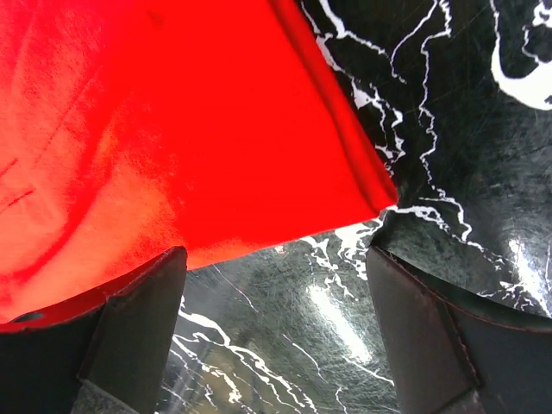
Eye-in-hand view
Align with the red cloth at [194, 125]: left or right? Reply in plain English.
Answer: Relative to my fingers, the red cloth is on my left.
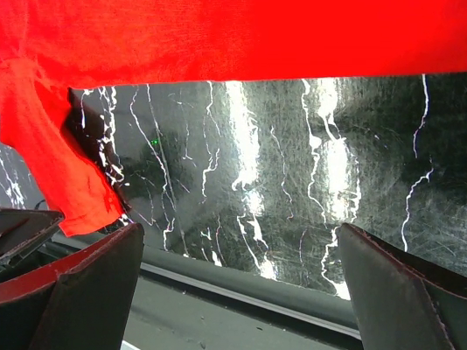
Align with the cloth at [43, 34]: left or right? Reply in plain English.
Answer: Relative to my fingers, the cloth is on my left.
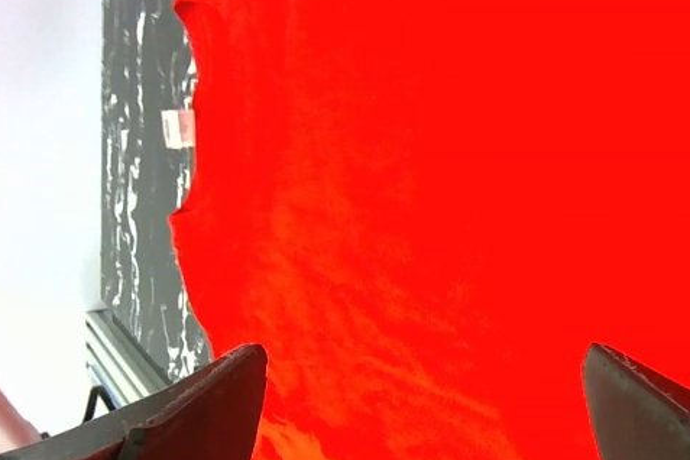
Align with the red t-shirt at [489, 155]: left or right? Reply in plain English.
Answer: Relative to my fingers, the red t-shirt is on my right.
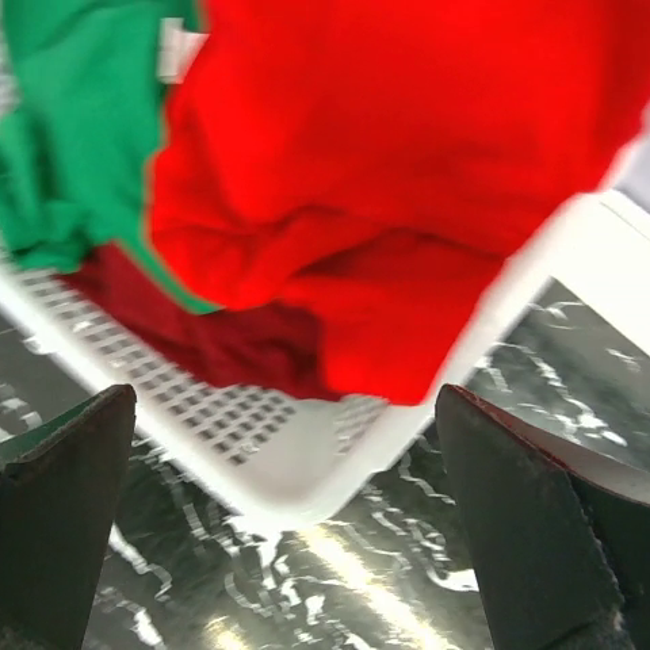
Align with the cloth at [358, 163]: left or right? Reply in plain English.
Answer: Relative to my fingers, the cloth at [358, 163] is on my right.
